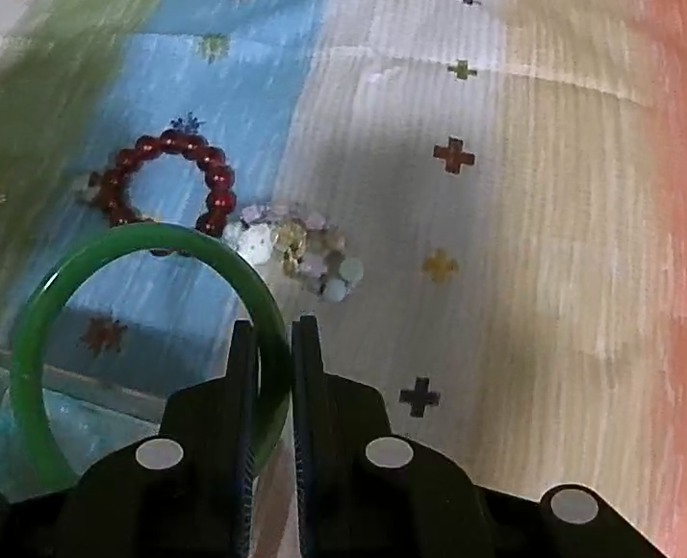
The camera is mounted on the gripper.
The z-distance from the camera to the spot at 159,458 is 7.8 cm.
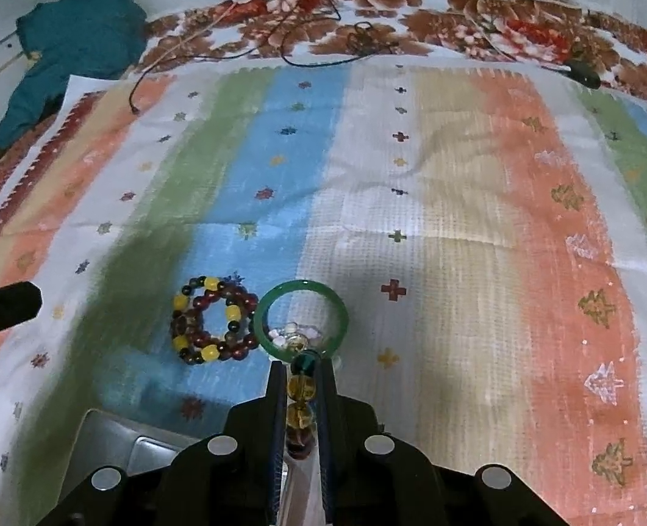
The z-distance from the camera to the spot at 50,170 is 52.2 cm.
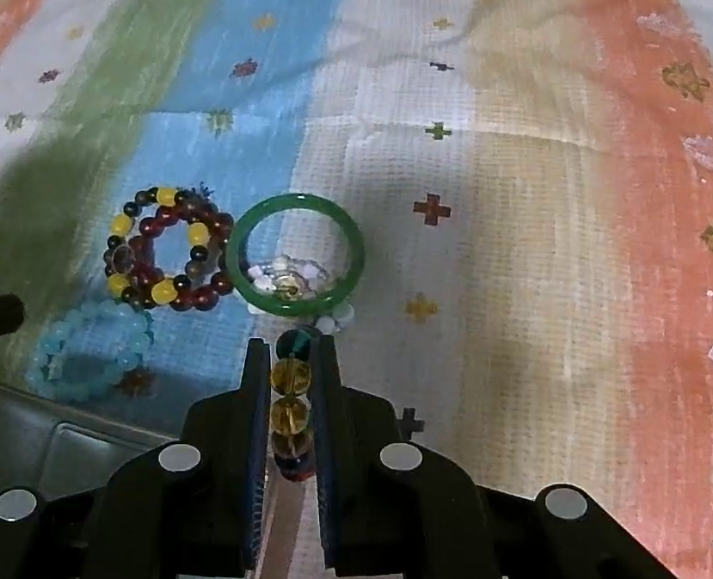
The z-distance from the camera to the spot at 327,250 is 28.4 cm.
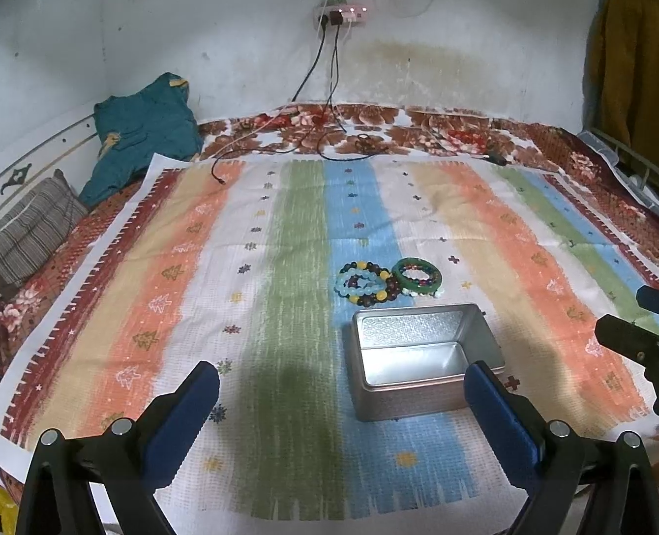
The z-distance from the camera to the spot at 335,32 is 84.1 cm.
